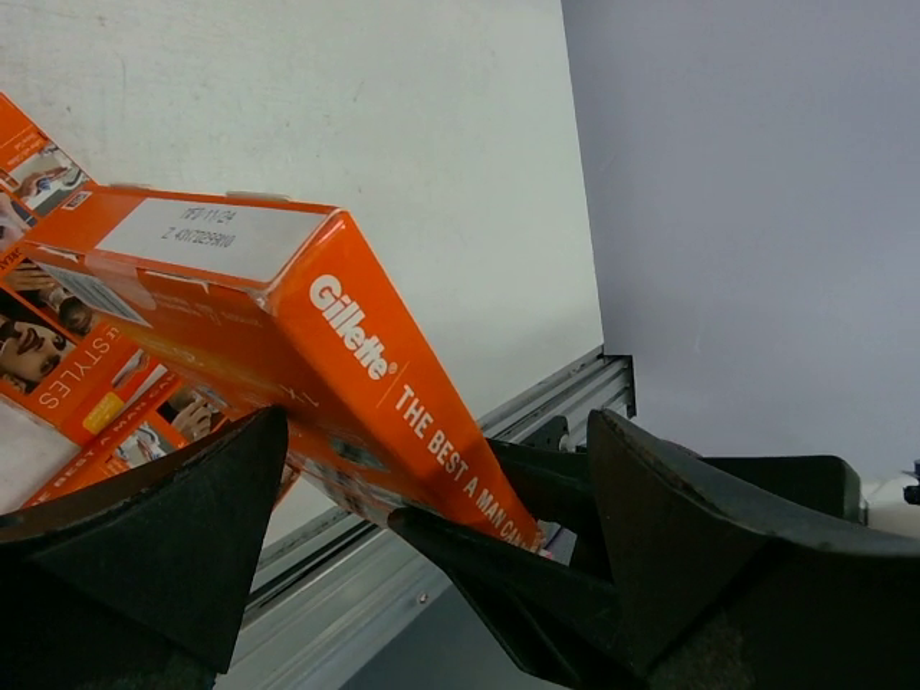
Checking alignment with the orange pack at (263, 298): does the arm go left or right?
Going by the photo, left.
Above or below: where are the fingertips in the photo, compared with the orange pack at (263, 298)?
In the photo, the fingertips are below the orange pack at (263, 298).
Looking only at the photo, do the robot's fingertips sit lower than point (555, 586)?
No.
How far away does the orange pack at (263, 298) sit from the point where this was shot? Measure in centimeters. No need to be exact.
Roughly 9cm.
